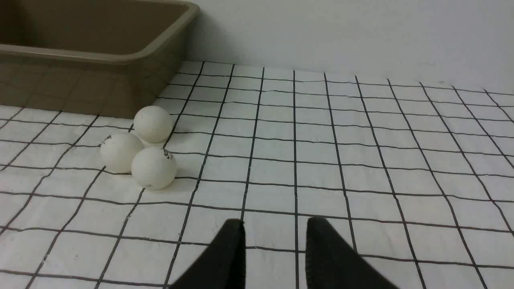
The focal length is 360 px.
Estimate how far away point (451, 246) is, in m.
0.310
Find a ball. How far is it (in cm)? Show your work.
Position in the image: (154, 163)
Opposite edges: (131, 168), (176, 168)
Size in the image = 176 - 131 = 45 px
True size ≈ 3.9 cm
Depth = focal length * true size / size in the image = 360 * 3.9 / 45 = 31.2 cm
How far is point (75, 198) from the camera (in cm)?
33.1
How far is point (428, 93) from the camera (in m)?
0.536
